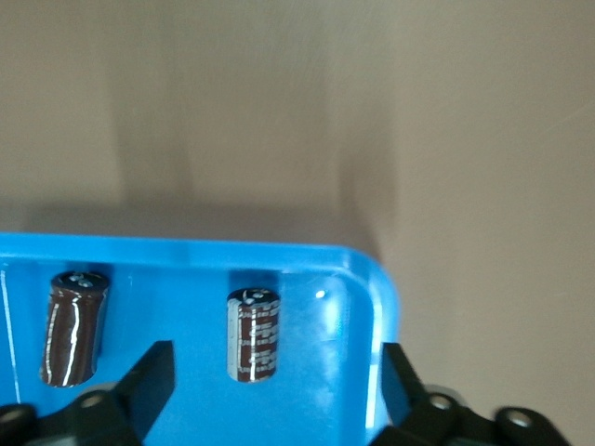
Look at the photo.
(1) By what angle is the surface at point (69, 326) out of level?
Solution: roughly 17 degrees
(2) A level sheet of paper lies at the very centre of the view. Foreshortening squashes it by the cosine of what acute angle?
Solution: roughly 10 degrees
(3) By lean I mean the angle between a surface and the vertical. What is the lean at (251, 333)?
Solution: roughly 80 degrees
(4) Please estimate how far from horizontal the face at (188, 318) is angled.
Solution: roughly 1 degree
